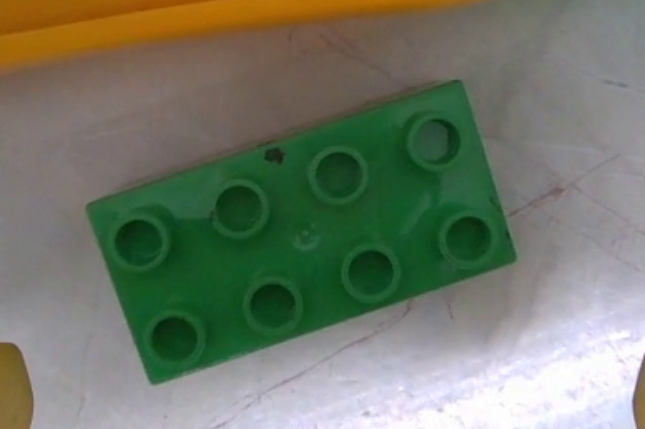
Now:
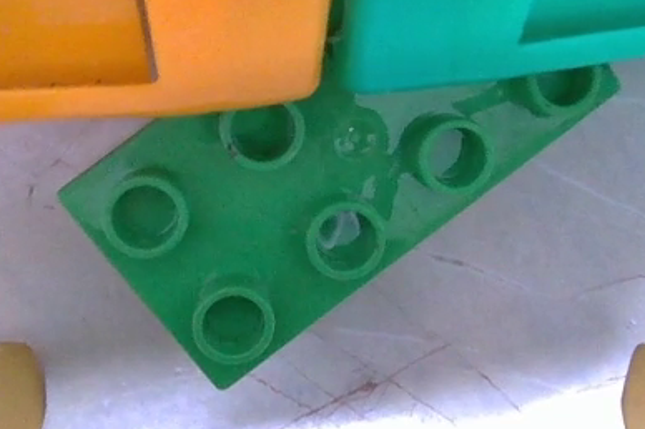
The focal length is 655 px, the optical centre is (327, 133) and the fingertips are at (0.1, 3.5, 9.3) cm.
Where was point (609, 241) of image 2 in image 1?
out of view
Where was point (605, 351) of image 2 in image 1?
out of view
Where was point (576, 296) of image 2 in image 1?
out of view
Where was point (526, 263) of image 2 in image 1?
out of view
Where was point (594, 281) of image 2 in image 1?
out of view
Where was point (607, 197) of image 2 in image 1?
out of view
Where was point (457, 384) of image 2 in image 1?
[629, 189]
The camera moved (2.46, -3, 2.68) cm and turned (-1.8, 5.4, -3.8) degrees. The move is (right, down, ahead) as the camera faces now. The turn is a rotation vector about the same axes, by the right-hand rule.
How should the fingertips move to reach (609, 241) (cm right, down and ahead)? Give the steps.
In image 1: out of view, so can't triangulate
Depth by eye ≈ 10.5 cm
Right of the camera = (x − centre x) × depth ÷ focal length = (609 − 327) × 10.5 ÷ 655 = 4.5 cm
Down from the camera = (y − centre y) × depth ÷ focal length = (241 − 133) × 10.5 ÷ 655 = 1.7 cm
Offset = (right, down, depth) − fingertips = (4.5, 1.7, 10.5) − (0.1, 3.5, 9.3) = (4.4, -1.8, 1.2) cm
Would the fingertips close on that exact spot? no
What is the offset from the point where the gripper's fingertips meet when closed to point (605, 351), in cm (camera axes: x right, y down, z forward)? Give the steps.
In image 1: out of view, so can't triangulate
Depth by eye ≈ 10.7 cm
Right of the camera = (x − centre x) × depth ÷ focal length = (605 − 327) × 10.7 ÷ 655 = 4.5 cm
Down from the camera = (y − centre y) × depth ÷ focal length = (351 − 133) × 10.7 ÷ 655 = 3.6 cm
Offset = (right, down, depth) − fingertips = (4.5, 3.6, 10.7) − (0.1, 3.5, 9.3) = (4.4, 0.1, 1.4) cm
Would the fingertips close on that exact spot? maybe
